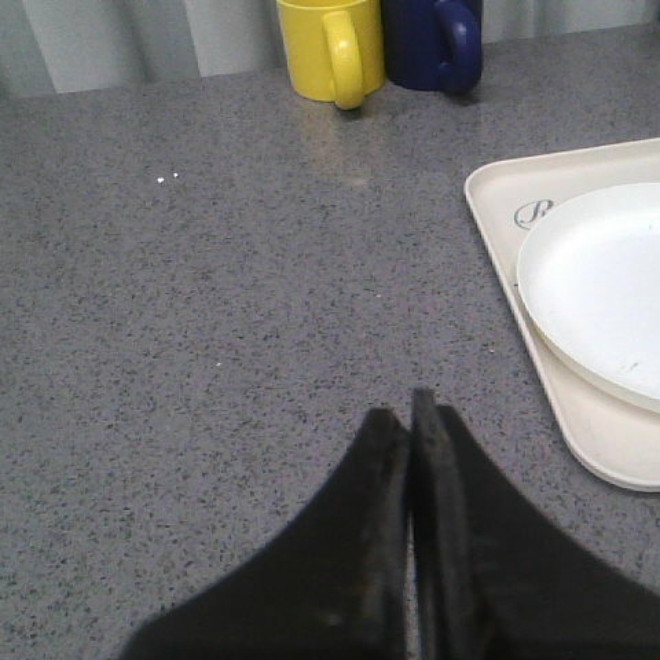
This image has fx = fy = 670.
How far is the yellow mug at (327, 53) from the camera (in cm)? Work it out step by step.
Real size ≈ 8.2 cm
Endpoints: (287, 56), (383, 50)
Size in the image = √((383 − 287)² + (56 − 50)²) = 96 px
Distance from the camera = focal length × real size ÷ size in the image = 670 × 8.2 ÷ 96 = 57.2 cm
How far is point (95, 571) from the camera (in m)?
0.283
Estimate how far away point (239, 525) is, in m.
0.294
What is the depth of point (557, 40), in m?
0.661
